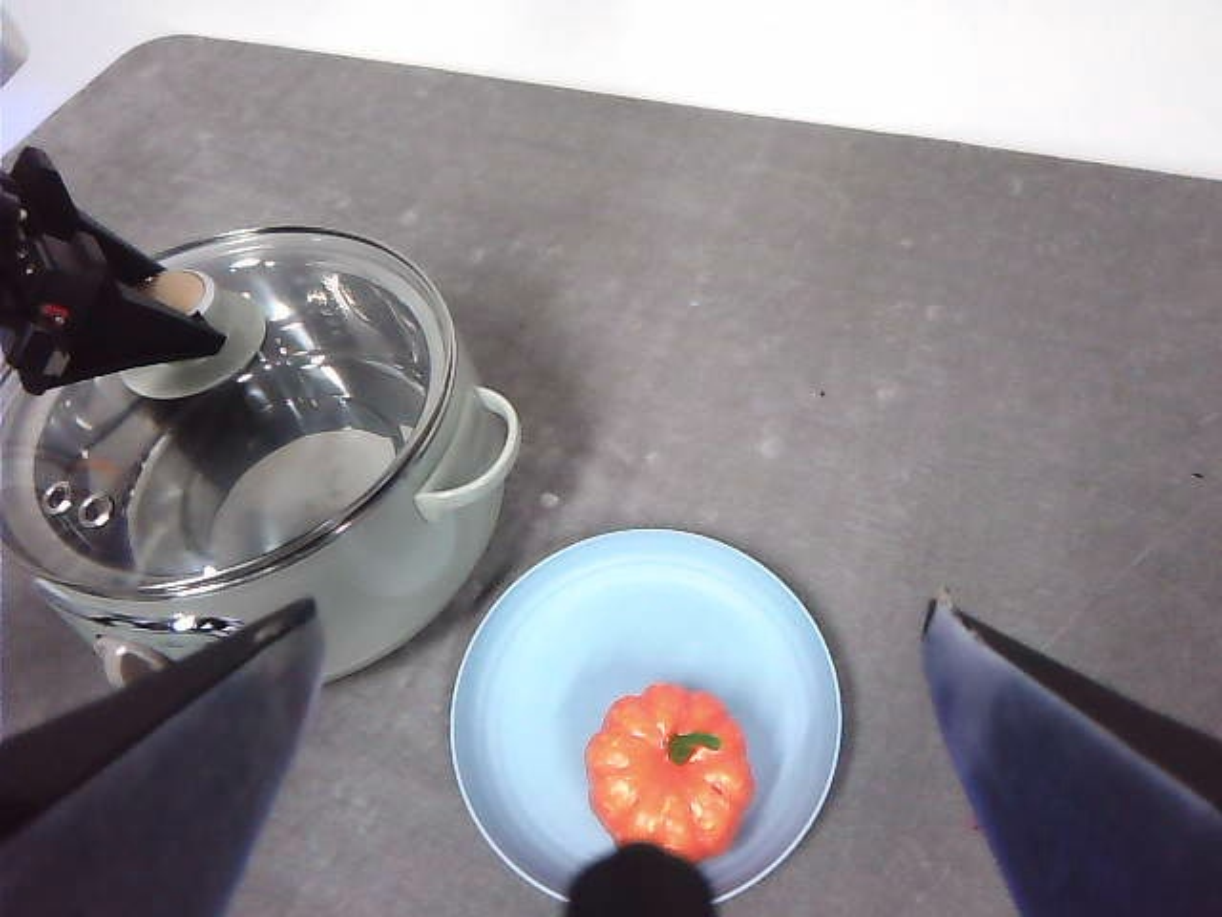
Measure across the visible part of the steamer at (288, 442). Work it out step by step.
Actual size: about 22.5 cm
Edge pixels: (68, 618), (449, 315)
Apparent size = sqrt((449 - 68)^2 + (618 - 315)^2) = 487 px
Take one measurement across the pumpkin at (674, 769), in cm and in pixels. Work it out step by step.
Actual size: about 7.7 cm
Edge pixels: (588, 747), (753, 790)
Apparent size = sqrt((753 - 588)^2 + (790 - 747)^2) = 171 px
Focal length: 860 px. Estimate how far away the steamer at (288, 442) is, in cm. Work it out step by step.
Depth = focal length * actual size / apparent size = 860 * 22.5 / 487 = 39.7 cm
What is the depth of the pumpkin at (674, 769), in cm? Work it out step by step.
Depth = focal length * actual size / apparent size = 860 * 7.7 / 171 = 38.7 cm
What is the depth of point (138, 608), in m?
0.379
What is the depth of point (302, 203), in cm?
72.1
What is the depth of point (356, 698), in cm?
47.8
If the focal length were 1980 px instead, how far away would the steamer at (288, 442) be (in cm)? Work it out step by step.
Depth = focal length * actual size / apparent size = 1980 * 22.5 / 487 = 91.5 cm
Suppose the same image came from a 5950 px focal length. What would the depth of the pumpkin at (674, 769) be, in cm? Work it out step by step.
Depth = focal length * actual size / apparent size = 5950 * 7.7 / 171 = 267.9 cm
